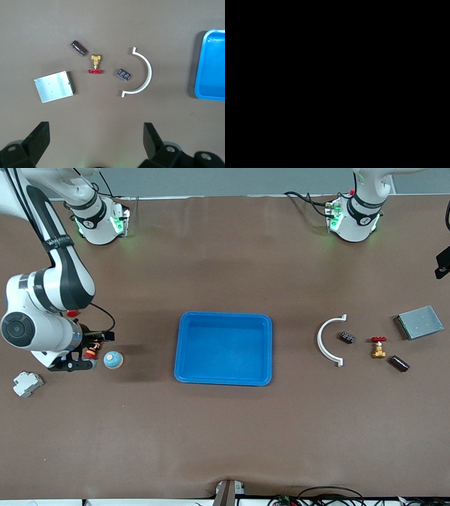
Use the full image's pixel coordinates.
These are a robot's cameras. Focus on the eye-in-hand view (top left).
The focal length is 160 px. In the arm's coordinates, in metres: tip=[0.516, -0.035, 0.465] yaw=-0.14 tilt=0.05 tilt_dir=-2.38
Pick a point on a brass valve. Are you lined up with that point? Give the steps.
Brass valve: pixel (95, 63)
Spot straight below the gripper: (107, 71)
Offset right in the picture ≈ -0.042 m
Offset up in the picture ≈ 0.034 m
Picture right, in the arm's axes = (cos(yaw), sin(yaw)) = (cos(-0.14), sin(-0.14)) = (0.990, -0.140)
Picture up, in the arm's axes = (-sin(yaw), cos(yaw)) = (0.140, 0.990)
Move = offset right * picture right + offset up * picture up = -0.042 * (0.990, -0.140) + 0.034 * (0.140, 0.990) = (-0.037, 0.040) m
New position = tip + move = (0.516, -0.035) + (-0.037, 0.040) = (0.479, 0.005) m
Length of the move = sqrt((-0.037)^2 + 0.040^2) = 0.054 m
Lined up (within 0.02 m)? 0.054 >= 0.02, so no
